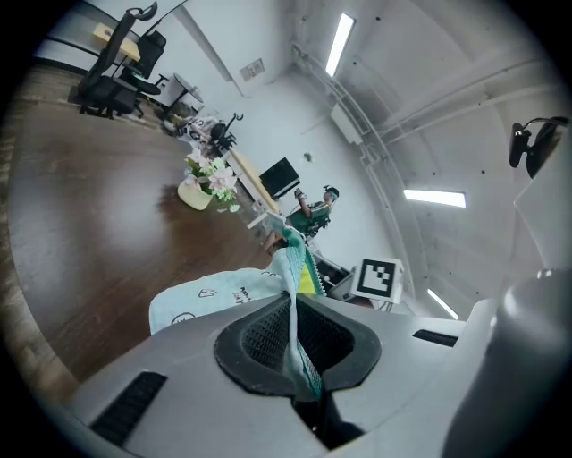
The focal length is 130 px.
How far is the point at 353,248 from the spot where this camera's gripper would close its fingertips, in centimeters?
403.0

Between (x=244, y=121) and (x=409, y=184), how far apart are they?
4498 mm

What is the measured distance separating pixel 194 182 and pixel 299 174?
10.339ft

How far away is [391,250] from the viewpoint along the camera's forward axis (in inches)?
144.67

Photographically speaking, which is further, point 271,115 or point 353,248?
point 353,248

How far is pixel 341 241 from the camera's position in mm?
3640

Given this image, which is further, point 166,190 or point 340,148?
point 340,148

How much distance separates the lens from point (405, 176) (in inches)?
103.52

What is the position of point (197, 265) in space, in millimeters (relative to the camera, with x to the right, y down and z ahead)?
(-268, 106, 336)

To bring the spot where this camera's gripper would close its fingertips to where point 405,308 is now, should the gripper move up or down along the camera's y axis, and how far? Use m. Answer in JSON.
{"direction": "down", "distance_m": 2.870}

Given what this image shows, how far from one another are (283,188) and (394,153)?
9.485 ft

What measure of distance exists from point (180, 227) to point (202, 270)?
148mm

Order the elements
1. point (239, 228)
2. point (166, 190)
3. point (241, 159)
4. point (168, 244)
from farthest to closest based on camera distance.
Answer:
1. point (241, 159)
2. point (239, 228)
3. point (166, 190)
4. point (168, 244)

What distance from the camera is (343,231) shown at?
356.1 centimetres

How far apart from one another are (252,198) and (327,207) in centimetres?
216.9

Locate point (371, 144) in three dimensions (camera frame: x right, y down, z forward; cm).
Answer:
(180.3, -187.7, 247.7)

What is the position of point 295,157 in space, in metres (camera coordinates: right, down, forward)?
(0.120, -1.754, 3.141)

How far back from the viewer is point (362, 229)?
352.9 centimetres

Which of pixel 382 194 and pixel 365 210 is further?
pixel 365 210

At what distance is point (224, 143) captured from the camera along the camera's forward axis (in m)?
2.647

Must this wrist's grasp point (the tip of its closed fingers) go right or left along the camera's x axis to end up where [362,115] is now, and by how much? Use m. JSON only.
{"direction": "right", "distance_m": 1.411}

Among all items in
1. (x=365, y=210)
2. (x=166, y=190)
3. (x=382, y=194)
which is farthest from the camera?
(x=365, y=210)

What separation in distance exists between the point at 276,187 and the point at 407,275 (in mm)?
5006

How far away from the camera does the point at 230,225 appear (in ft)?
1.975

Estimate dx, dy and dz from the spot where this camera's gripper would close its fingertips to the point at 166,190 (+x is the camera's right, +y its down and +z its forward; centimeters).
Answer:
(-42.3, -17.9, 24.2)

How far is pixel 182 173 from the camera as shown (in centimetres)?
46.7

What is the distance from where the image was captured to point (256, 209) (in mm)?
3216
